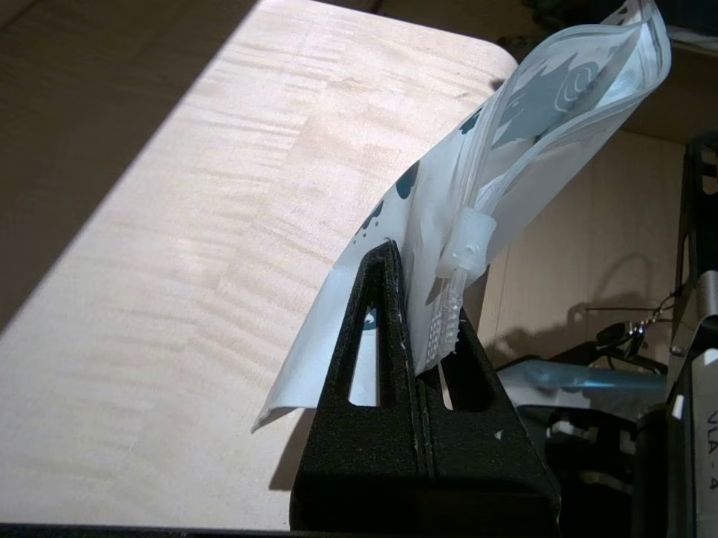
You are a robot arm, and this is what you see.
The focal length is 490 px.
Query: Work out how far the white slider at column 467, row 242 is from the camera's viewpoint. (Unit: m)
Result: I'd say 0.093 m.
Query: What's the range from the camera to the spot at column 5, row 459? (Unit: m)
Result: Depth: 0.192 m.
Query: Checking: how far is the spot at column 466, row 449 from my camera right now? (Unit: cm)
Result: I'd say 7.4 cm.
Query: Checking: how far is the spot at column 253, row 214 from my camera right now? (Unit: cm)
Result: Its depth is about 26.7 cm.
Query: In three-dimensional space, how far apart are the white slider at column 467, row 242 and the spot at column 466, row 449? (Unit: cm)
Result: ~3.8 cm
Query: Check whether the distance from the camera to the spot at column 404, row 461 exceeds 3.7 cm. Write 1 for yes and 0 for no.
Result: 1
